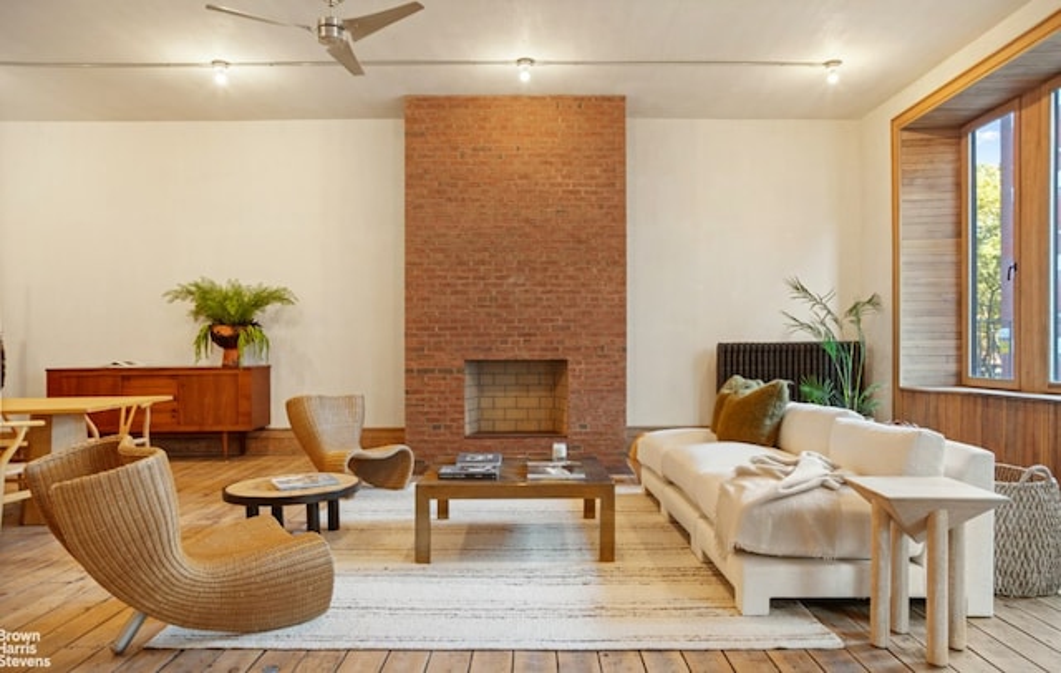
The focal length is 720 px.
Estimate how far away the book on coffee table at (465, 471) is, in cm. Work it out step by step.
Opposite edges: (437, 470), (500, 470)
Real size ≈ 32.1 cm
Apparent size = 500 - 437 = 63 px
Depth = focal length * real size / apparent size = 720 * 32.1 / 63 = 366.9 cm
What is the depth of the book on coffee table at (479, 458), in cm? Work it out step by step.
Opposite edges: (456, 458), (502, 458)
Real size ≈ 25.9 cm
Apparent size = 502 - 456 = 46 px
Depth = focal length * real size / apparent size = 720 * 25.9 / 46 = 405.4 cm
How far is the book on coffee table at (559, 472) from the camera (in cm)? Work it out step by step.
Opposite edges: (526, 472), (583, 470)
Real size ≈ 30.7 cm
Apparent size = sqrt((583 - 526)^2 + (472 - 470)^2) = 57 px
Depth = focal length * real size / apparent size = 720 * 30.7 / 57 = 387.8 cm
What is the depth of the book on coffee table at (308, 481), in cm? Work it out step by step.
Opposite edges: (272, 484), (336, 478)
Real size ≈ 34.3 cm
Apparent size = sqrt((336 - 272)^2 + (484 - 478)^2) = 64 px
Depth = focal length * real size / apparent size = 720 * 34.3 / 64 = 385.9 cm
